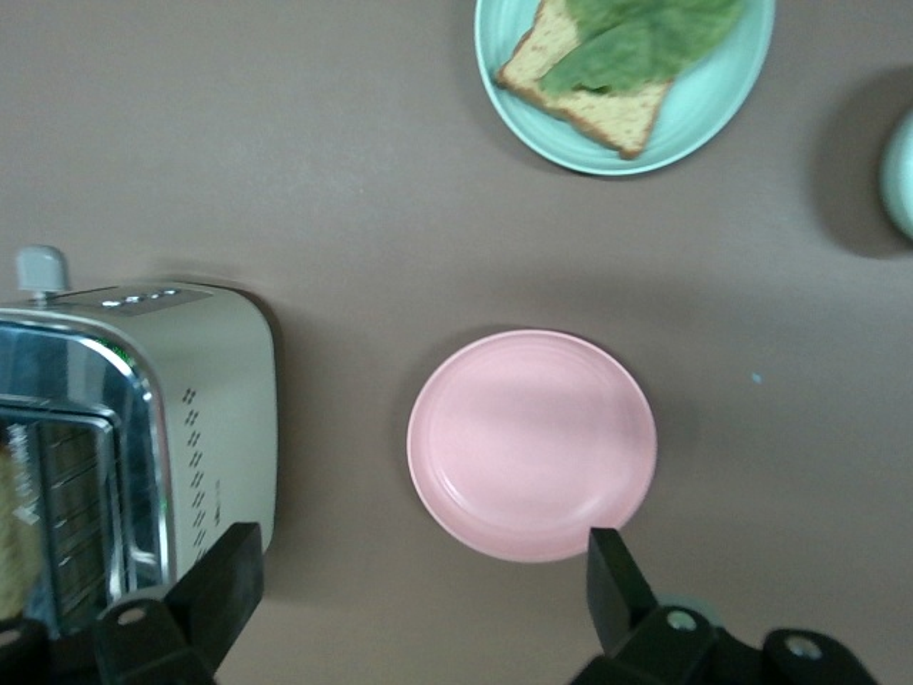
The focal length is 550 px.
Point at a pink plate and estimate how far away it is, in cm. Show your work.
Position in the image: (531, 448)
Opposite edges: (408, 445), (655, 445)
Size in the image = 655 - 408 = 247 px
Actual size ~ 20.1 cm
Depth = focal length * actual size / size in the image = 550 * 20.1 / 247 = 44.8 cm
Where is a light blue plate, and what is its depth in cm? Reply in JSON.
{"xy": [708, 93], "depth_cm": 39.4}
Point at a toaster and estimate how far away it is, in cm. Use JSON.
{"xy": [137, 386], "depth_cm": 28.9}
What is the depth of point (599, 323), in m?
0.443
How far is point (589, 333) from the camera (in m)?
0.445
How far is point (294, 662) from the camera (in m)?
0.528
